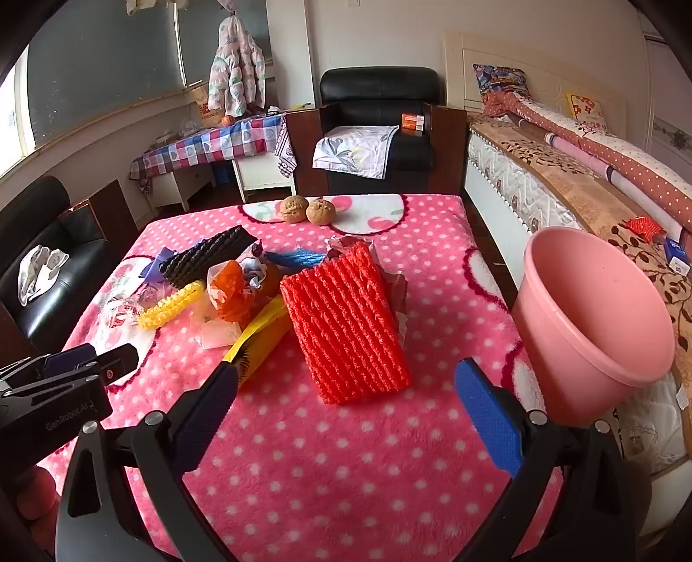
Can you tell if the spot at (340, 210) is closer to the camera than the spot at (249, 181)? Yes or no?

yes

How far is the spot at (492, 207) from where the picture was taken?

approximately 0.9 m

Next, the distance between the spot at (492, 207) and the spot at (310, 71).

approximately 1.6 m

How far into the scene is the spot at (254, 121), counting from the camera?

approximately 1.2 m

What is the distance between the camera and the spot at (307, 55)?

approximately 1.4 m

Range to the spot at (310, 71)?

approximately 1.5 m

